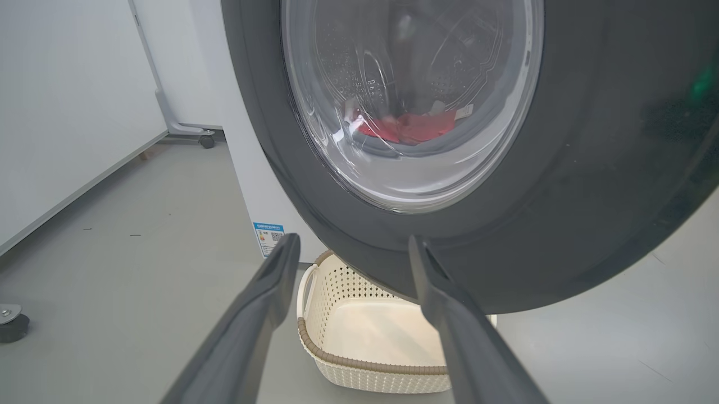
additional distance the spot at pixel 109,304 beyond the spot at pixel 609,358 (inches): 3.5
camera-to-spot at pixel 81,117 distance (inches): 29.1
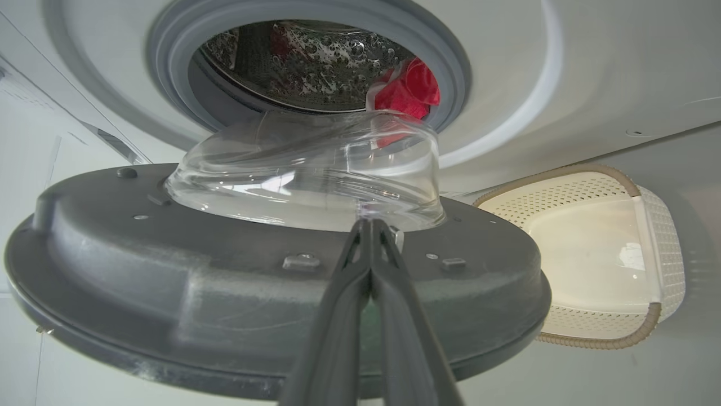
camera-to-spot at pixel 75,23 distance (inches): 7.7
